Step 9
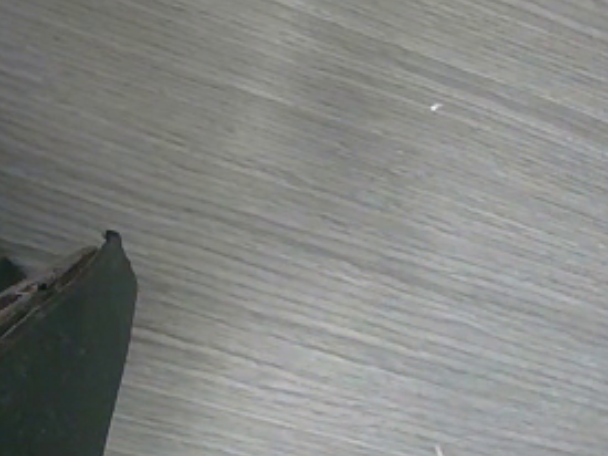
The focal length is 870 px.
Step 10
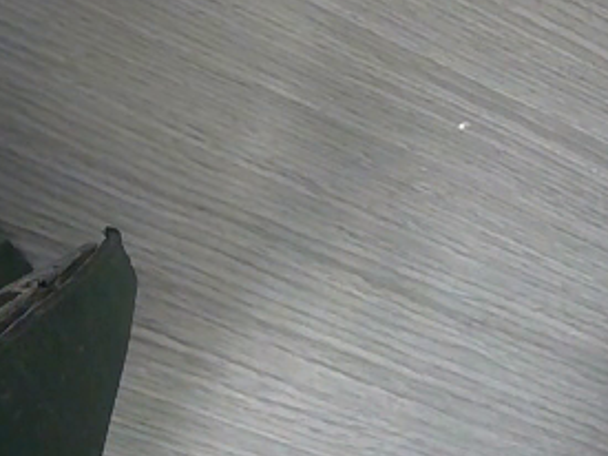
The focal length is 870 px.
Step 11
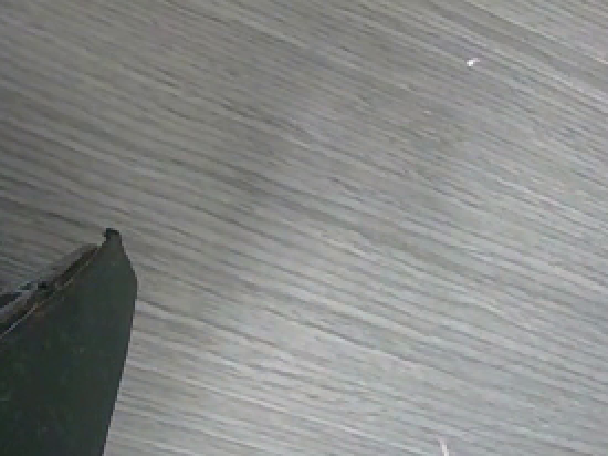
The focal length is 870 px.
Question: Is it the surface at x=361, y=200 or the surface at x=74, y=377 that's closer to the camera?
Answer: surface at x=74, y=377

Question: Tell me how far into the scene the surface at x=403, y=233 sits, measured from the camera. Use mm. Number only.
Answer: 246

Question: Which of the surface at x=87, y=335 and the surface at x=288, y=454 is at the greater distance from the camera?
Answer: surface at x=288, y=454

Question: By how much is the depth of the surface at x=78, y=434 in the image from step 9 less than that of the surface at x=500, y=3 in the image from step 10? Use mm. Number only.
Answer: 136

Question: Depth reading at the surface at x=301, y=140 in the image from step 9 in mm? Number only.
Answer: 275

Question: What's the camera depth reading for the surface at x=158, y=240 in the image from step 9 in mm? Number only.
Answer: 276

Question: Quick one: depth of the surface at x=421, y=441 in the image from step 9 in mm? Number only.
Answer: 293

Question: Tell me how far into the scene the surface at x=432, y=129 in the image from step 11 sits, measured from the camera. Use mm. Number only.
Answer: 240

